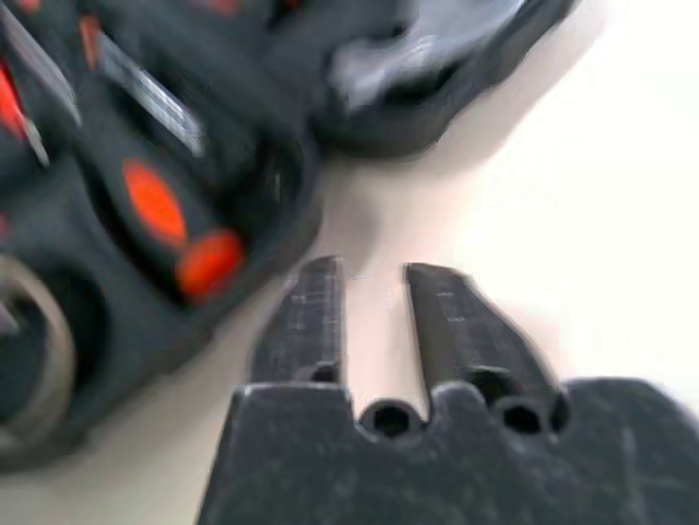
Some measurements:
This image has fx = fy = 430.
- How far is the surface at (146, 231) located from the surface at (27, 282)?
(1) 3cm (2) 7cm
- 1
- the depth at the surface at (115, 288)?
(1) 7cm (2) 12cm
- 2
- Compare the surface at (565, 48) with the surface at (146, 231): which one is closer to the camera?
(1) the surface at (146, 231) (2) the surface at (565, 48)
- 1
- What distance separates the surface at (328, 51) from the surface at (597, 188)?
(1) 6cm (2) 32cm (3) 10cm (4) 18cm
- 3
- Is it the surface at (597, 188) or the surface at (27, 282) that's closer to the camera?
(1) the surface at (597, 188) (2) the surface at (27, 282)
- 2
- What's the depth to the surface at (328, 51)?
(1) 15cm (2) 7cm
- 1
